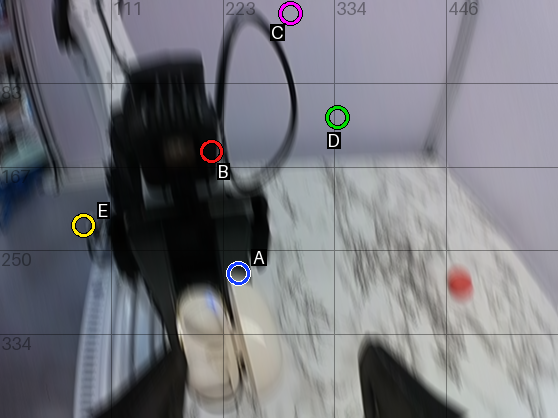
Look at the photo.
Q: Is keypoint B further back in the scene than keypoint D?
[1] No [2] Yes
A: 1
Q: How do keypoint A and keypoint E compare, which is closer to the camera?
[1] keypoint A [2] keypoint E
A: 1
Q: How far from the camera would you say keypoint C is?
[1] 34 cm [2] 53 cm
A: 2
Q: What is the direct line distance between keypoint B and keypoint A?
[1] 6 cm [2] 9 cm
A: 1
